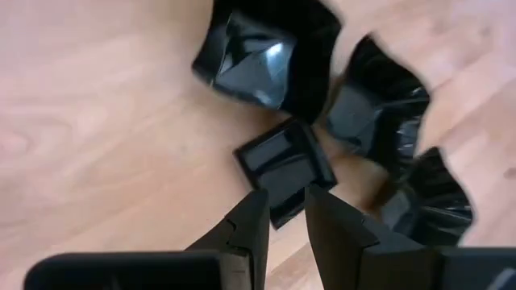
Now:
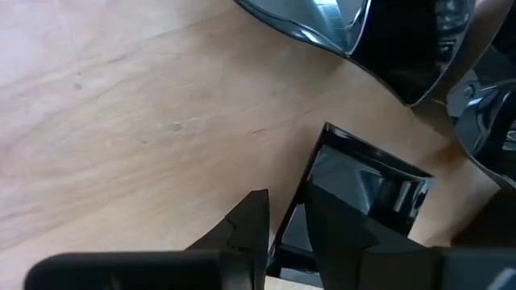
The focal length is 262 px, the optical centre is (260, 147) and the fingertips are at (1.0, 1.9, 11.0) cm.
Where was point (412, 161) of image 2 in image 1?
[326, 158]
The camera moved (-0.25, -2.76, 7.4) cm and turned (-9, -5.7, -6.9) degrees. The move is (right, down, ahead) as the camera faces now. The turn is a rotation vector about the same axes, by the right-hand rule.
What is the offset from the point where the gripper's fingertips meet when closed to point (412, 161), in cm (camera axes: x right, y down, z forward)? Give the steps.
Same point in image 1: (326, 158)
Lens distortion: small
Without the rotation = (326, 158) rotated by (9, 5.7, 6.9) degrees = (355, 126)
Disparity in x = 355 - 412 = -57 px
Pixels from centre = 355 - 260 = 95 px
Depth = (focal length × move right - pixels from centre × move ahead) / disparity = (262 × (-0.25) - 95 × 7.4) / (-57) = (-65.5 - 703) / (-57) = -768.5 / (-57) = 13.5 cm
Right of the camera = (x - centre x) × depth / focal length = (412 - 260) × 13.5 / 262 = 7.8 cm
Down from the camera = (y - centre y) × depth / focal length = (161 - 147) × 13.5 / 262 = 0.7 cm
From the fingertips = (right, down, depth) - fingertips = (7.8, 0.7, 13.5) - (1.0, 1.9, 11.0) = (6.8, -1.2, 2.5) cm
Between the fingers? no
